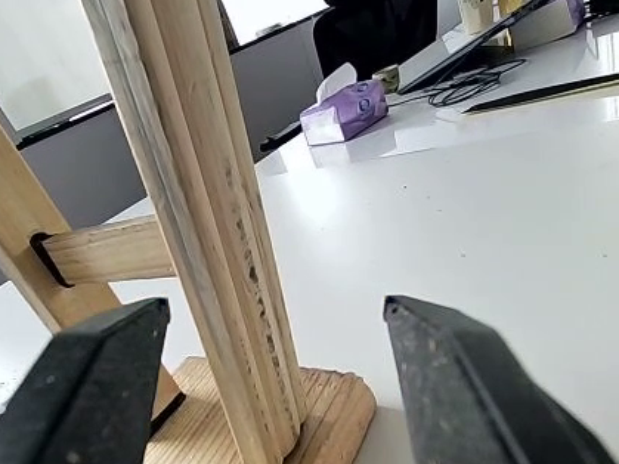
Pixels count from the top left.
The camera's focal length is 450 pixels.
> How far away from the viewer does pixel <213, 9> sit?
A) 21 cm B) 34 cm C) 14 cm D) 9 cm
C
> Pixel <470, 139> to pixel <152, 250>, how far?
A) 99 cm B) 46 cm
B
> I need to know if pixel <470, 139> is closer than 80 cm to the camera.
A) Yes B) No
A
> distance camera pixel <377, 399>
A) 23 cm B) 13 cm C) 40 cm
A
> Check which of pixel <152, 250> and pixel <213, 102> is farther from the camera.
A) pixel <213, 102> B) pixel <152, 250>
B
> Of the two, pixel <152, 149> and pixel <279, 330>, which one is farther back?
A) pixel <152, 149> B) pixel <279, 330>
B
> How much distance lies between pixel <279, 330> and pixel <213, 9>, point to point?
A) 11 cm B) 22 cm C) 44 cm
A
